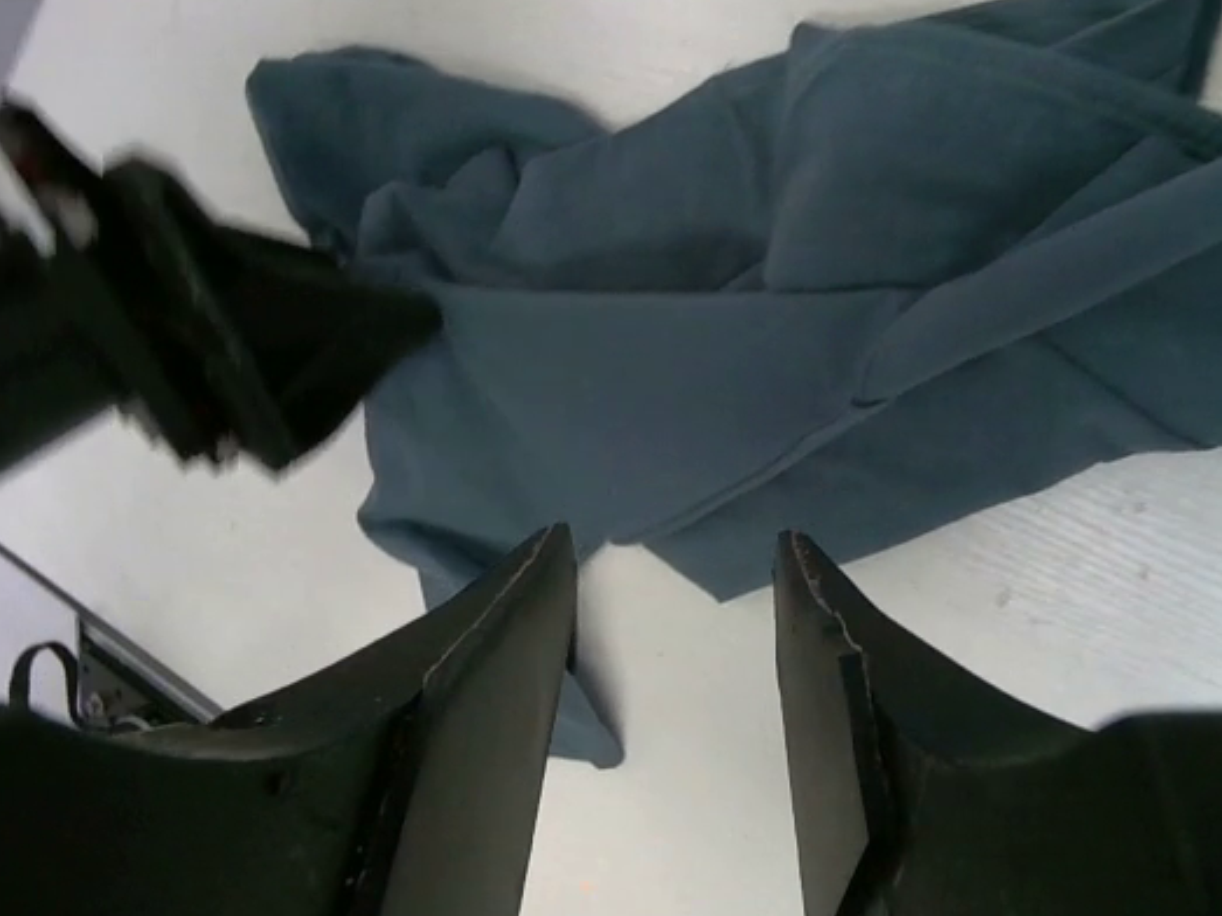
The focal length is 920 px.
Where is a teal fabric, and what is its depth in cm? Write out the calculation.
Pixel: (914, 269)
Edge pixels: (847, 32), (896, 544)
Size in pixels = √((896 − 847)² + (544 − 32)²) = 514 px
Actual size ≈ 17.3 cm
Distance from the camera = focal length × actual size / size in pixels = 920 × 17.3 / 514 = 31.0 cm
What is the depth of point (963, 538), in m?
0.324
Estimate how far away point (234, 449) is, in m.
0.285
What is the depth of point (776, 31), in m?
0.319
